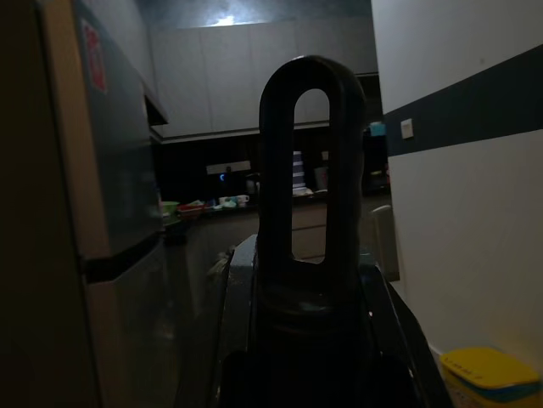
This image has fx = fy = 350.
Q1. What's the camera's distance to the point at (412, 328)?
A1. 2.8in

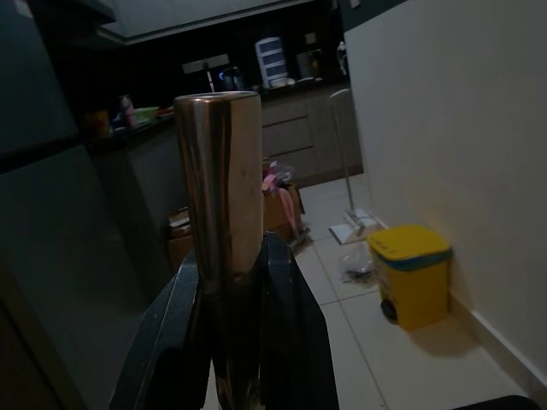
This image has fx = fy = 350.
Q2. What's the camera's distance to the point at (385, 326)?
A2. 41.2in

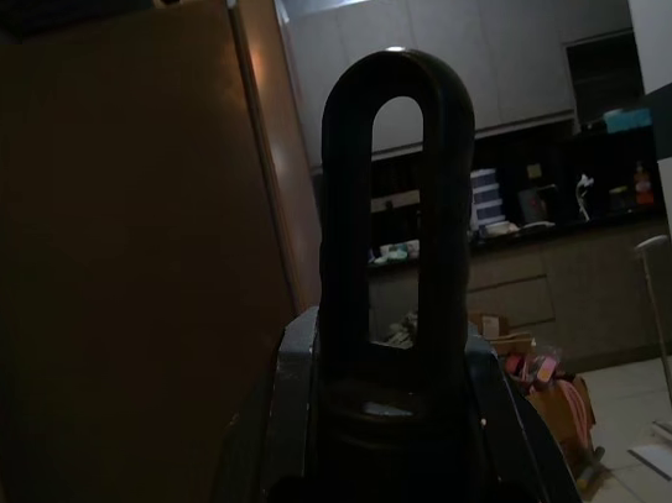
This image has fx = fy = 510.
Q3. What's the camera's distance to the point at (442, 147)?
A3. 2.7in

